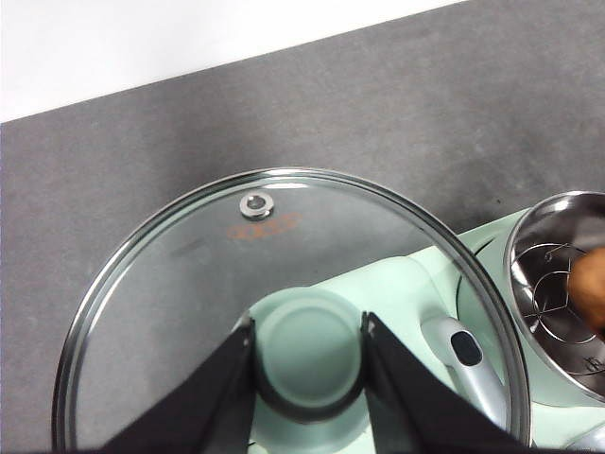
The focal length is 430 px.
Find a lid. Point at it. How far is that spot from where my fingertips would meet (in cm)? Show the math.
Where the fingertips would meet: at (313, 330), depth ~ 12.3 cm
Lid: at (152, 344), depth ~ 38.3 cm
Ahead = object depth - fingertip depth = 38.3 - 12.3 = 26.0 cm
Right of the fingertips ~ -14.0 cm
Down from the fingertips ~ 7.5 cm
Total distance = sqrt(ahead**2 + right**2 + down**2) = sqrt(26.0**2 + (-14.0)**2 + 7.5**2) = 30.5 cm
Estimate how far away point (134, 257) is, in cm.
15.9
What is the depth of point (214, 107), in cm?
50.7
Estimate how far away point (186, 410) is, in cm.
7.7
